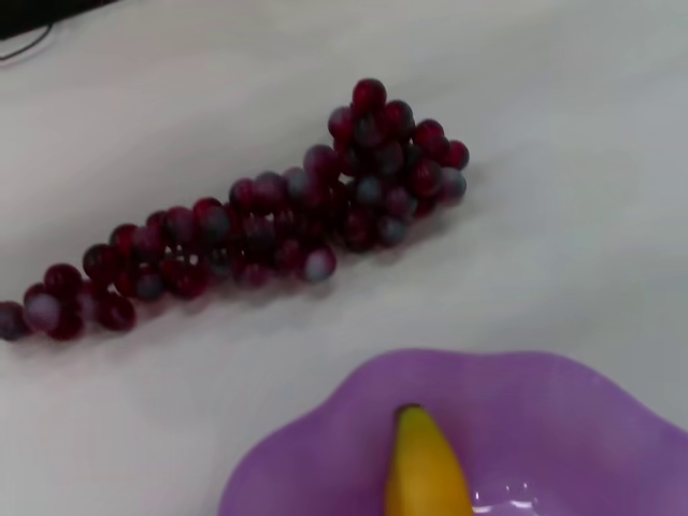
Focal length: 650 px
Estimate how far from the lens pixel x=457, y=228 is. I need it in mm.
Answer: 367 millimetres
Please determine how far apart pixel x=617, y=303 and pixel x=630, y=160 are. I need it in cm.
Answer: 10.5 centimetres
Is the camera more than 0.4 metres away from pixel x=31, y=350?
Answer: no
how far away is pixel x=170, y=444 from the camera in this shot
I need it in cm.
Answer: 29.6 centimetres
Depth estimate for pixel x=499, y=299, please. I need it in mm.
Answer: 338 millimetres
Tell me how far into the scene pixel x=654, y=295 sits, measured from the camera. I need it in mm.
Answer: 339 millimetres
